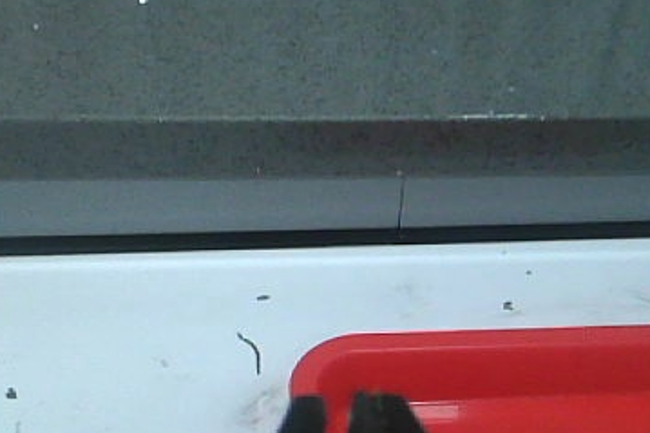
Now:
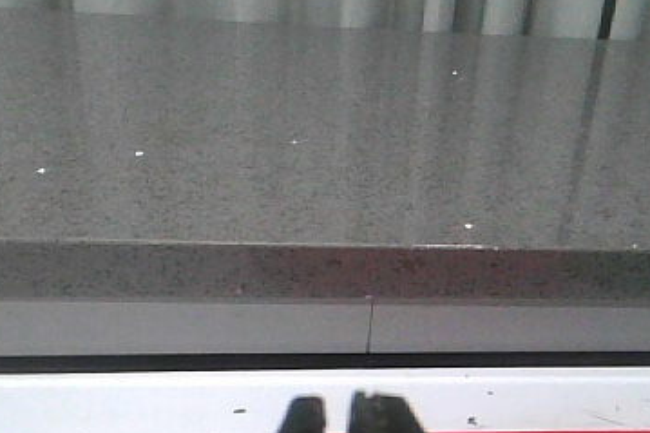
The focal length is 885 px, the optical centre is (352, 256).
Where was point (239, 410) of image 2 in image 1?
[263, 296]
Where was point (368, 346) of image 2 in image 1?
[399, 221]
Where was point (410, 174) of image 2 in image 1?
[446, 20]
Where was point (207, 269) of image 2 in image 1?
[222, 146]
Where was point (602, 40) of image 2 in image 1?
out of view
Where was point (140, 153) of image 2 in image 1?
out of view
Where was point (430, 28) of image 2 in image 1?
out of view
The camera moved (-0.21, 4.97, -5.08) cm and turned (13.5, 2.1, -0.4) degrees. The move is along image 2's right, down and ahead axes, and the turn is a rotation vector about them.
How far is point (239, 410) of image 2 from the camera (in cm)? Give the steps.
In image 1: (263, 296)
Lens distortion: small
Without the rotation = (263, 296) rotated by (-13.5, -2.1, 0.4) degrees = (225, 511)
Disparity in y = 511 − 410 = 101 px
Pixels from centre = 511 − 256 = 255 px
Depth = (focal length × move down − pixels from centre × move ahead) ÷ disparity = (885 × 4.97 − 255 × (-5.08)) ÷ 101 = (4398.45 − (-1295.4)) ÷ 101 = 5693.85 ÷ 101 = 56.4 cm
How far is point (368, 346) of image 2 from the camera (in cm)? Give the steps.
In image 1: (399, 221)
Lens distortion: small
Without the rotation = (399, 221) rotated by (-13.5, -2.1, 0.4) degrees = (366, 432)
Disparity in y = 432 − 346 = 86 px
Pixels from centre = 432 − 256 = 176 px
Depth = (focal length × move down − pixels from centre × move ahead) ÷ disparity = (885 × 4.97 − 176 × (-5.08)) ÷ 86 = (4398.45 − (-894.08)) ÷ 86 = 5292.53 ÷ 86 = 61.5 cm
